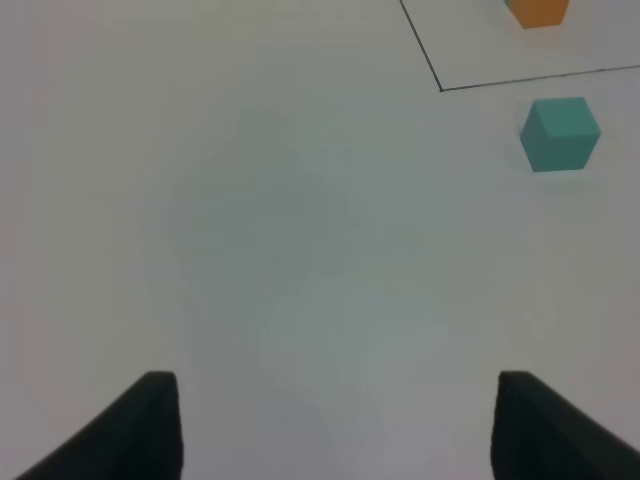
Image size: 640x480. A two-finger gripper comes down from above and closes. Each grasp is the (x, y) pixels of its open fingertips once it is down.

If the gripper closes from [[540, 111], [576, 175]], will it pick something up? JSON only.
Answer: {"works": true}

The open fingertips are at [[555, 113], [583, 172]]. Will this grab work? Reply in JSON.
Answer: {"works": true}

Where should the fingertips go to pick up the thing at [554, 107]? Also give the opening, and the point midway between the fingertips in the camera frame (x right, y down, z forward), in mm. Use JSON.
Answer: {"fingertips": [[509, 147], [604, 143]], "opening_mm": 77, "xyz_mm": [184, -78, 486]}

